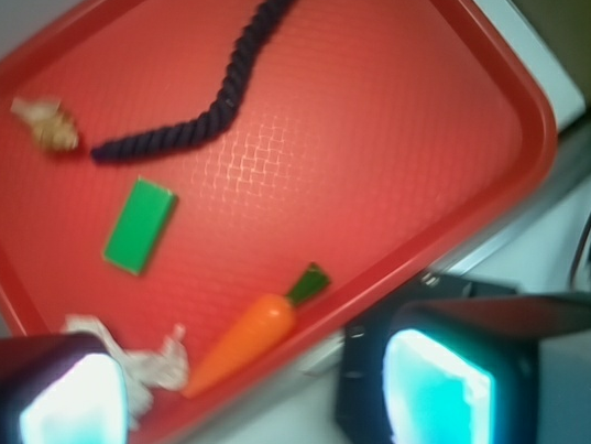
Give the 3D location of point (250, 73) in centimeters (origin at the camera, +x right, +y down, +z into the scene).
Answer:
(-3.2, -10.8, 26.3)

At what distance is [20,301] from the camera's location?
9.33 inches

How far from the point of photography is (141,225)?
0.798ft

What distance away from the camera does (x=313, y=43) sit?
272 mm

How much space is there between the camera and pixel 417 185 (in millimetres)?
267

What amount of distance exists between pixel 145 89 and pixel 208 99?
49 mm

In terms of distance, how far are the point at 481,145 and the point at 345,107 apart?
10.4 cm

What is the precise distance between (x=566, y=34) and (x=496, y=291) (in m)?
0.22

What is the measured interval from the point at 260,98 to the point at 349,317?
0.17m

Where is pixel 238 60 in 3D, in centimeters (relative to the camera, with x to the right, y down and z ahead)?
(-4.0, -11.6, 25.6)

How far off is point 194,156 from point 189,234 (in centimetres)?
5.6

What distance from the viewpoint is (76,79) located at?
0.849 ft

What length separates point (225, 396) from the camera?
23.5 cm

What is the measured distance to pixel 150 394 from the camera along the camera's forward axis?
0.768 feet

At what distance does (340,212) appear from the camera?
262 millimetres

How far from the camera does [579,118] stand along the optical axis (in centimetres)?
29.2

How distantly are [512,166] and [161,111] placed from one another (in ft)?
0.86

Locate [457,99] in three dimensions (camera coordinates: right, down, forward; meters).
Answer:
(0.120, -0.090, 0.276)
